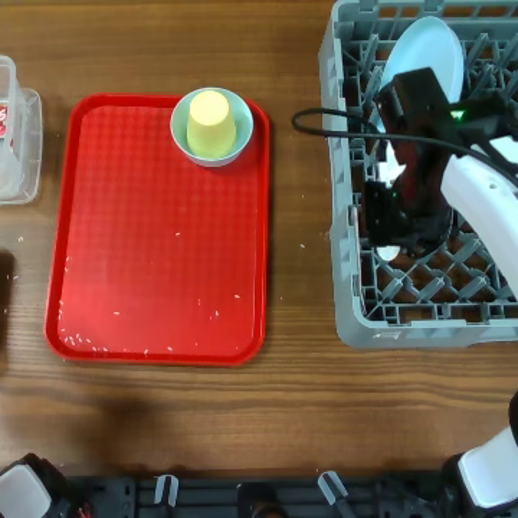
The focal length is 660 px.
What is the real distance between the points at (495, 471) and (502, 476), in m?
0.01
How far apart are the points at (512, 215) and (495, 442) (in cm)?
23.0
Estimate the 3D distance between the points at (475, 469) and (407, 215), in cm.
26.4
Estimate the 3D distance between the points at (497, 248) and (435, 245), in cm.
21.7
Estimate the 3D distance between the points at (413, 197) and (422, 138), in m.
0.10
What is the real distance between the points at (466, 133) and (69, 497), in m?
0.55
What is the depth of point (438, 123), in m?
0.54
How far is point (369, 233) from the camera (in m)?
0.70
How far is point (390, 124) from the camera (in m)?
0.65
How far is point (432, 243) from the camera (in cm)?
72.6
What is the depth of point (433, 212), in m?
0.66
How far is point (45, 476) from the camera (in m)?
0.70
